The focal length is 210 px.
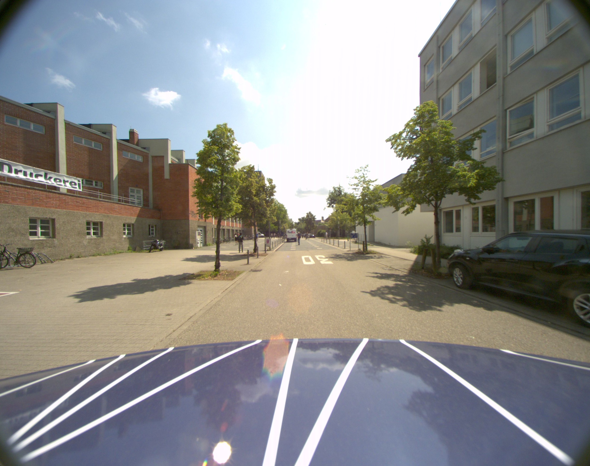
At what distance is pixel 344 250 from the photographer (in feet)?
63.6

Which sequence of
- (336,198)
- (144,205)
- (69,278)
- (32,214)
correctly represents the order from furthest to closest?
1. (336,198)
2. (144,205)
3. (32,214)
4. (69,278)

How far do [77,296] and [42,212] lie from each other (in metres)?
10.3

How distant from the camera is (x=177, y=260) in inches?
532

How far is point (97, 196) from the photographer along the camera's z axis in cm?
1782

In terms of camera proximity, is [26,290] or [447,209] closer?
[26,290]

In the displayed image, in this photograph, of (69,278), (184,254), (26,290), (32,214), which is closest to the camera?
(26,290)

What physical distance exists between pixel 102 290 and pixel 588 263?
11.1 m

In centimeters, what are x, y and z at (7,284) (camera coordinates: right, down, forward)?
(-991, 168, 711)

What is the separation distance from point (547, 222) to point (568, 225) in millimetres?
3167

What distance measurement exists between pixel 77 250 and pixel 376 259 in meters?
19.1

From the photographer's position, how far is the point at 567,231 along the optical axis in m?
7.94

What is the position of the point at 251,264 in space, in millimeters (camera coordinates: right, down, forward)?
(-2511, 1652, 11715)

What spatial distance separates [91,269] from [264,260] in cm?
852

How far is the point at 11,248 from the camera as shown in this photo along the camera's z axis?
1022cm

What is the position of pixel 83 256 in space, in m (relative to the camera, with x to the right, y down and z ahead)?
(-14.01, 1.41, 13.64)

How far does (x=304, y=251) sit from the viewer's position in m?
20.5

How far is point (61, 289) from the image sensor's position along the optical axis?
21.1 ft

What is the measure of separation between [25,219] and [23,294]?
8177mm

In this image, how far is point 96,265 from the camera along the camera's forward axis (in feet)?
36.5

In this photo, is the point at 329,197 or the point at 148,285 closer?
the point at 148,285

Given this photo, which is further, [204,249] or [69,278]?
[204,249]

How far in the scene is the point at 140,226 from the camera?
61.4 feet
